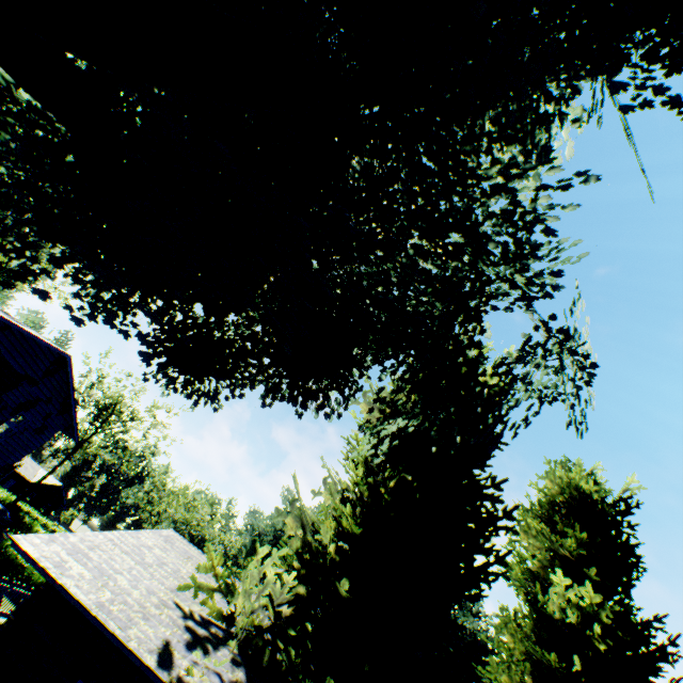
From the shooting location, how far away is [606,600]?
57.9 ft

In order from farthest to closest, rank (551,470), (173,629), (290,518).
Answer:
1. (551,470)
2. (290,518)
3. (173,629)

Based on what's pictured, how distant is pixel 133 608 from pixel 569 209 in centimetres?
1502

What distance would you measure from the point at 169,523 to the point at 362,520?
81544 mm

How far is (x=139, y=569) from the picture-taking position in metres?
8.82

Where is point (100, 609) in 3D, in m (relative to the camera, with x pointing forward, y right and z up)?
(6.55, -4.62, -5.15)

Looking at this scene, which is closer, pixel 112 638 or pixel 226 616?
pixel 112 638

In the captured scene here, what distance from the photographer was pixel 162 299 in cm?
858

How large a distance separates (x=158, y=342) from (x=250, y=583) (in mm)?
6188

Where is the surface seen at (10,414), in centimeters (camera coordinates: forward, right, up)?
(1823, -1769, -390)

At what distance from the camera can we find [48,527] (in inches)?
2069

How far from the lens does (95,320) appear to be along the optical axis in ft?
21.8

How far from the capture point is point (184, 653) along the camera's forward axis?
6.80 meters

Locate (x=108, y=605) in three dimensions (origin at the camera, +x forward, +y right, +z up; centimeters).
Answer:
(679, -464, -525)

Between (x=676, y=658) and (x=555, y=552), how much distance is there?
5878 millimetres

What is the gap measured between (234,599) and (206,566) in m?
2.00

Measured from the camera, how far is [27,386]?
18.4 metres

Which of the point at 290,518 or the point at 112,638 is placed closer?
the point at 112,638

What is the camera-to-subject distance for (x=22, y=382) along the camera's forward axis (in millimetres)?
18109

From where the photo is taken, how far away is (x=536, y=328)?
1105 cm

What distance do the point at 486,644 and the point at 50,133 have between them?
3800 inches

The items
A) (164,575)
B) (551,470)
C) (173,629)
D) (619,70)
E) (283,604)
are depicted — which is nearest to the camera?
(619,70)

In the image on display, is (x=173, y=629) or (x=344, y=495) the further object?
(x=344, y=495)
